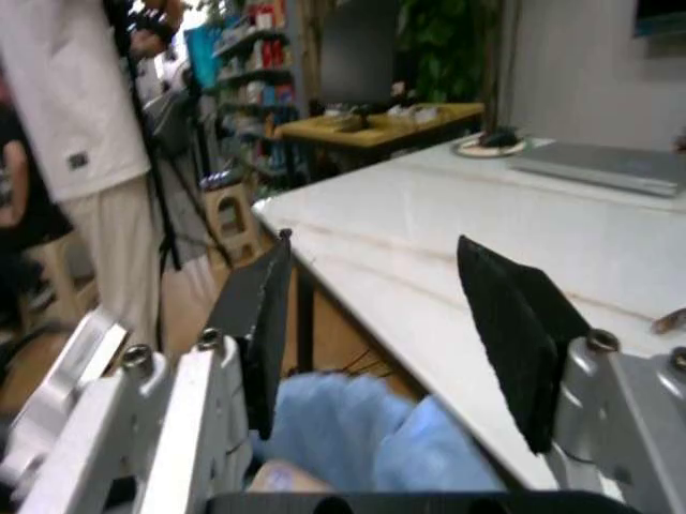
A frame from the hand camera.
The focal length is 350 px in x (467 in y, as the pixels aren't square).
Point 606,241 has a depth from the camera of 0.48 m.
The range from the camera to point 81,151 is 1.03 m.
Seen from the camera, point 516,149 lies at a depth of 0.91 m.
Of point 318,336 and point 53,266, the lower depth value goes to point 318,336.
